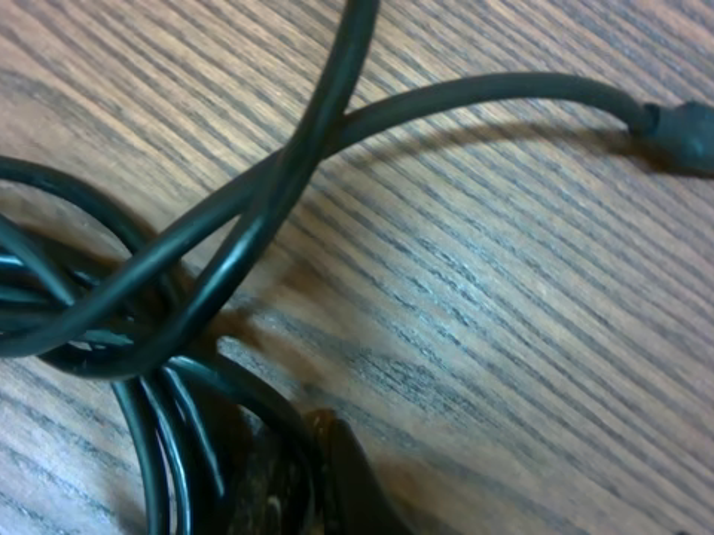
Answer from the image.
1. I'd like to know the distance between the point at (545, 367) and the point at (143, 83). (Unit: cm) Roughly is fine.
11 cm
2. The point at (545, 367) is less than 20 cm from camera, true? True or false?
true
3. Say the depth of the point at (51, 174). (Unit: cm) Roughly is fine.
10 cm
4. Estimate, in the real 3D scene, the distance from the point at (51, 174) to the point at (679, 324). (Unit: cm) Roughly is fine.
14 cm
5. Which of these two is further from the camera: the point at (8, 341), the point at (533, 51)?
the point at (533, 51)
